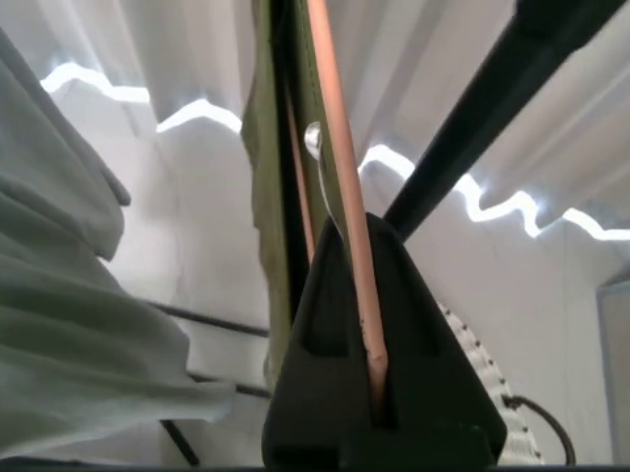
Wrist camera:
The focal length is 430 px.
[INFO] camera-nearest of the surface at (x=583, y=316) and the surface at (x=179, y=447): the surface at (x=179, y=447)
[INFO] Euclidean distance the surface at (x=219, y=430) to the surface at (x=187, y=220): 559 mm
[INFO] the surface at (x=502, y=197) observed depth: 1328 mm
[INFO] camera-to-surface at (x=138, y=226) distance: 1173 mm
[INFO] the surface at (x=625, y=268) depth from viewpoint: 1331 mm
